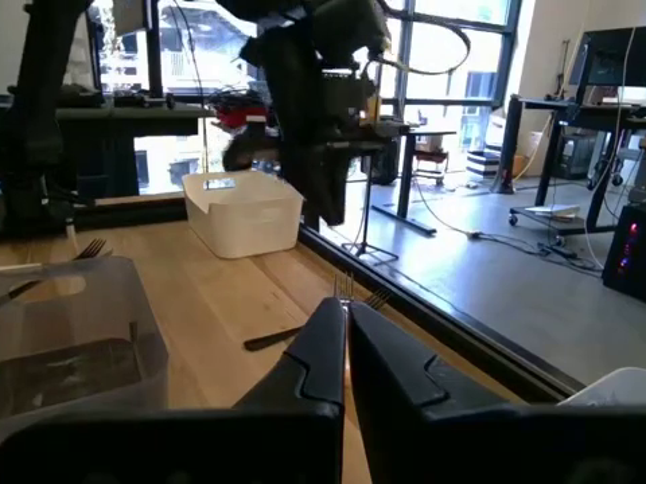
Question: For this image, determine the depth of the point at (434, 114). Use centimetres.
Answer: 486.0cm or so.

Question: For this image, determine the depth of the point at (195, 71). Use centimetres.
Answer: 321.9cm or so.

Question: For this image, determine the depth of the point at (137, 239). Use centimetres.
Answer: 65.1cm or so.

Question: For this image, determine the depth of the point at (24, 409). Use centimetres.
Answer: 31.8cm or so.

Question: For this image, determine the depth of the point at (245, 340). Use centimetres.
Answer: 41.9cm or so.

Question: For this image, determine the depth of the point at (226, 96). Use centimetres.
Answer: 262.5cm or so.

